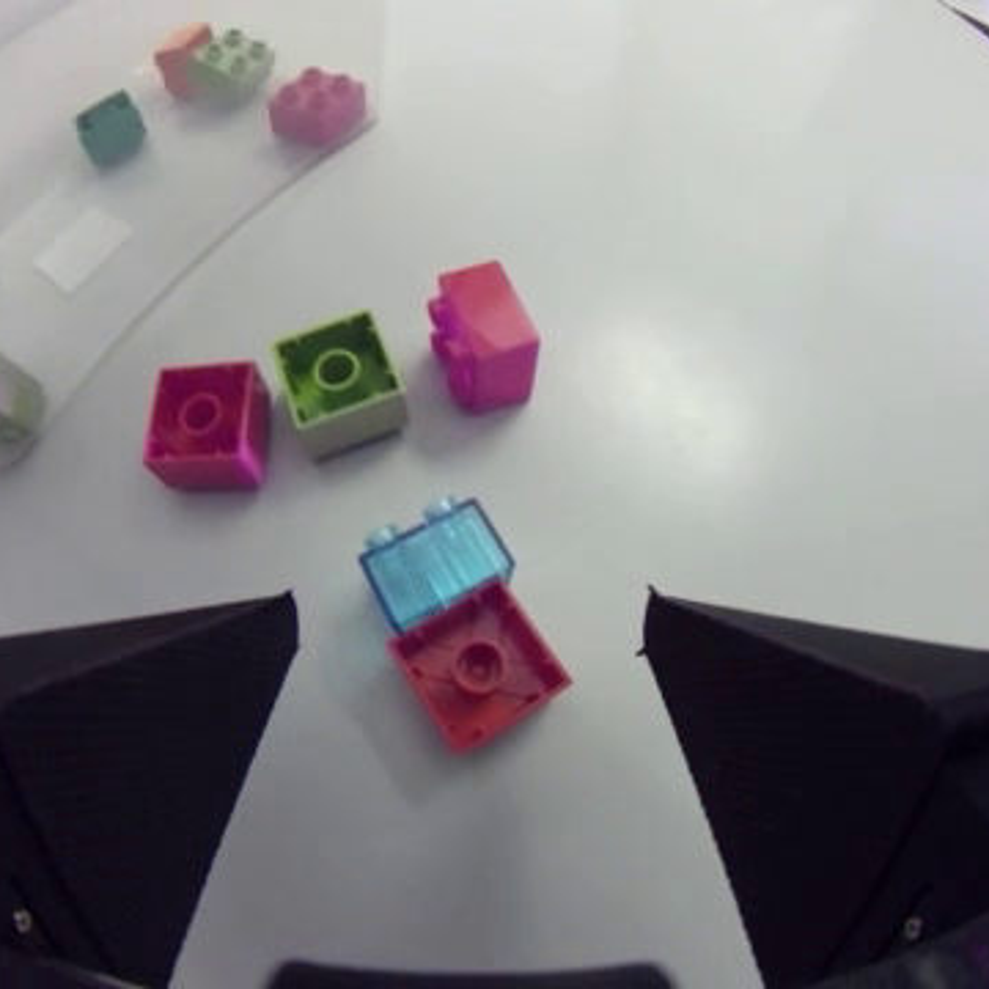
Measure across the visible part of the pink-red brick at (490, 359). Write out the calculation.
Physical size ≈ 4.3 cm
Endpoints: (461, 270), (507, 408)
Size in pixels = √((507 − 461)² + (408 − 270)²) = 145 px
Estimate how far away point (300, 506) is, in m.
0.179
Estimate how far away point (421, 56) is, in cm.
28.6
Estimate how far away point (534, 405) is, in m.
0.193
